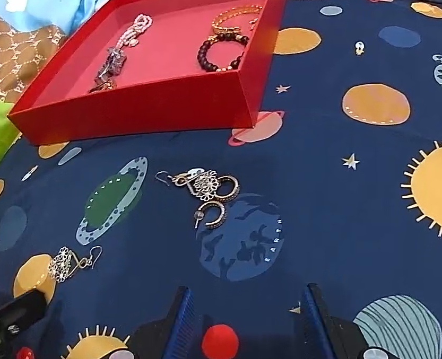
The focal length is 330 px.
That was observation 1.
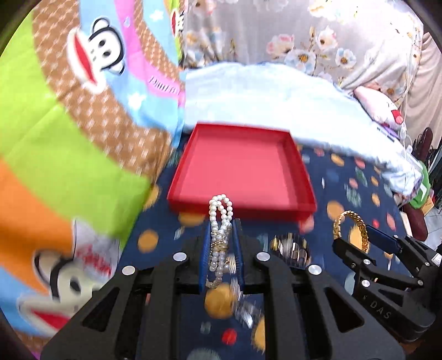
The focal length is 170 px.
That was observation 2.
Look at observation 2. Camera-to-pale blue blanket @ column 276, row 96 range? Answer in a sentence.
It's 0.605 metres away.
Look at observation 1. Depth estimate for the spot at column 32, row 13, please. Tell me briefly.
About 0.394 metres from the camera.
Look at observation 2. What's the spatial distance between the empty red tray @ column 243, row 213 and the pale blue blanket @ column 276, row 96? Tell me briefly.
Approximately 0.553 metres.
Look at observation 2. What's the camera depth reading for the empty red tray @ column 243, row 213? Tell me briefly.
Estimated at 0.261 metres.
